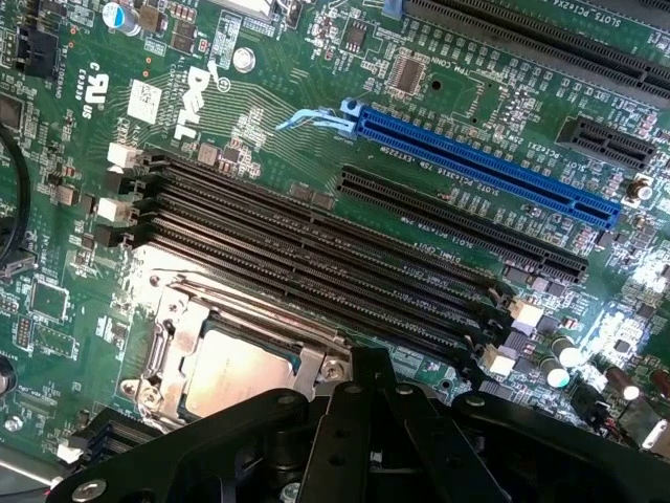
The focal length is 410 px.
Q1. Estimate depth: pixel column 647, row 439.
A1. 15 cm

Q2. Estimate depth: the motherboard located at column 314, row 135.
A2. 15 cm

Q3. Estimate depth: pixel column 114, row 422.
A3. 19 cm

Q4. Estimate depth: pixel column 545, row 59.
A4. 13 cm

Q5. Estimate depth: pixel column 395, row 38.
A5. 14 cm

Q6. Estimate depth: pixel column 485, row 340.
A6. 15 cm

